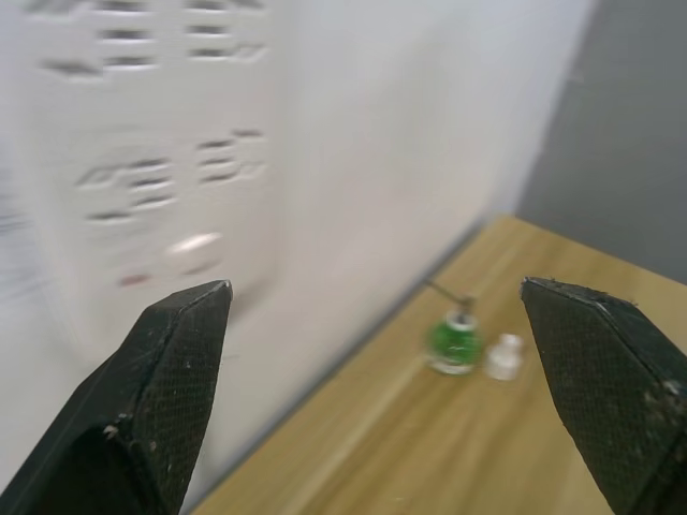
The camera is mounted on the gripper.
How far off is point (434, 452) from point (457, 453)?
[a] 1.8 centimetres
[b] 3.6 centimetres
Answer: a
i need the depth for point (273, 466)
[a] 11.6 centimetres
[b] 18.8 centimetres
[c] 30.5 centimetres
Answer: c
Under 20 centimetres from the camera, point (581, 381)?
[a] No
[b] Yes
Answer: b
